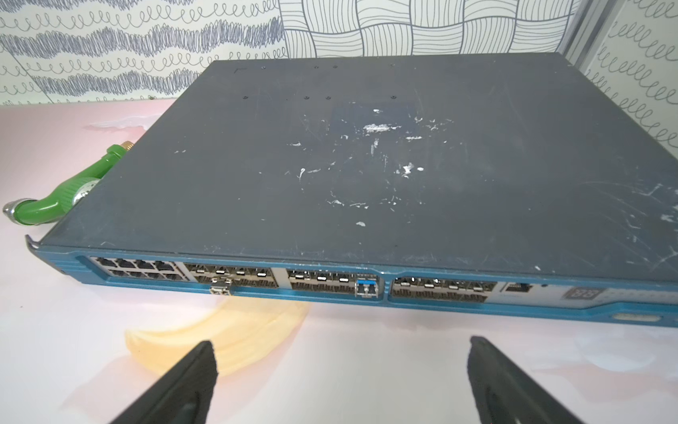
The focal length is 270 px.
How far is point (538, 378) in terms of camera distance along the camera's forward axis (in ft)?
0.515

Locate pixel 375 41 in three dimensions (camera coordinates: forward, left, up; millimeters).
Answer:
(372, -52, 226)

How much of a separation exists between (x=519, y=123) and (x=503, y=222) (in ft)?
0.381

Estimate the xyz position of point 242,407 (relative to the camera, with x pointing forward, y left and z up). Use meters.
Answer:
(0.156, 0.055, -0.103)

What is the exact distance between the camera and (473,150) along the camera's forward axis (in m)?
0.217

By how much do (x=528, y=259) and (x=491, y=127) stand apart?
4.94 inches

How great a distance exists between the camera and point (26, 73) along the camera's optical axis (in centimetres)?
40.5

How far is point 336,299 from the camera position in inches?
7.35

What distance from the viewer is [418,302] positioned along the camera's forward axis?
0.590 feet

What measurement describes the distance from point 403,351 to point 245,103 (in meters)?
0.263

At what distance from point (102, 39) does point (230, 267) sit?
1.380 feet

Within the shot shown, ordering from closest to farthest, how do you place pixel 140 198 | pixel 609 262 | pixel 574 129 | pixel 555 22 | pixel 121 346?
pixel 609 262, pixel 121 346, pixel 140 198, pixel 574 129, pixel 555 22

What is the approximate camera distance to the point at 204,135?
25.3 cm

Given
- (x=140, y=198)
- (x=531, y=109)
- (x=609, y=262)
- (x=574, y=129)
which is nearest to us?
(x=609, y=262)

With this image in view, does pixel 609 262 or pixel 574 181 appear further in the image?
pixel 574 181

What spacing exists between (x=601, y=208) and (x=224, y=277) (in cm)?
25.3

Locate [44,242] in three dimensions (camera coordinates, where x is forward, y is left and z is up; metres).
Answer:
(0.183, 0.200, -0.019)

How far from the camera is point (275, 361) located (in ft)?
0.557

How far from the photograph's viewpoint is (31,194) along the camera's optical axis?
281mm

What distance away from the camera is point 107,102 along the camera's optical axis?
0.417 meters

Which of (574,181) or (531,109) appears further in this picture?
(531,109)

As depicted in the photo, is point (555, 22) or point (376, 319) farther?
point (555, 22)

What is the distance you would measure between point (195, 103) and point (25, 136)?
0.277 meters
